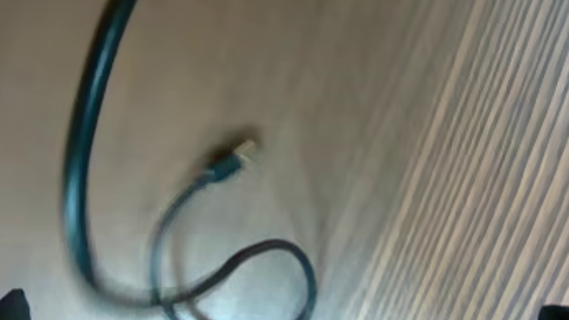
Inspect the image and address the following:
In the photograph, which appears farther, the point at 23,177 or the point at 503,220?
the point at 23,177

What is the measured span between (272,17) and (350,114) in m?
0.067

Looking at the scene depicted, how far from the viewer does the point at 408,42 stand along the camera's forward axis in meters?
0.279

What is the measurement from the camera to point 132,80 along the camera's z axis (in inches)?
11.89

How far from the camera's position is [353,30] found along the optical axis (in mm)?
281

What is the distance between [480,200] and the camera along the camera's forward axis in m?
0.298

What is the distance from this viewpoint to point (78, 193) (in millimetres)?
325

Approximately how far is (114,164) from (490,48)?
221 mm

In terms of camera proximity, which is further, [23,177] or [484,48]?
[23,177]

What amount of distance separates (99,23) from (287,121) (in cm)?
11.8

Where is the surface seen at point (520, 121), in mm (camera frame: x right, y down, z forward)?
(126, -21, 284)

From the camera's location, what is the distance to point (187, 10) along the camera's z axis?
11.33 inches

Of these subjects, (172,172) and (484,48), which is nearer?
(484,48)

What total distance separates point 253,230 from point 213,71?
9.5 centimetres

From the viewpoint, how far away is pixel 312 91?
0.959ft

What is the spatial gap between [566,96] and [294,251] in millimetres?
172

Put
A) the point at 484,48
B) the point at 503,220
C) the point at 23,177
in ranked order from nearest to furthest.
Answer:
1. the point at 484,48
2. the point at 503,220
3. the point at 23,177

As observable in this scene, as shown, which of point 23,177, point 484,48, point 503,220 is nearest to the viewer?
point 484,48

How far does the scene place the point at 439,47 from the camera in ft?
0.913

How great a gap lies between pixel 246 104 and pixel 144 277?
0.422 feet

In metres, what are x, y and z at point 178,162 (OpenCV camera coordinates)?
(-0.061, 0.001, 0.312)

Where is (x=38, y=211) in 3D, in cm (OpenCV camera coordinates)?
(-15.2, 3.2, 33.2)

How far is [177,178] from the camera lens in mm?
315
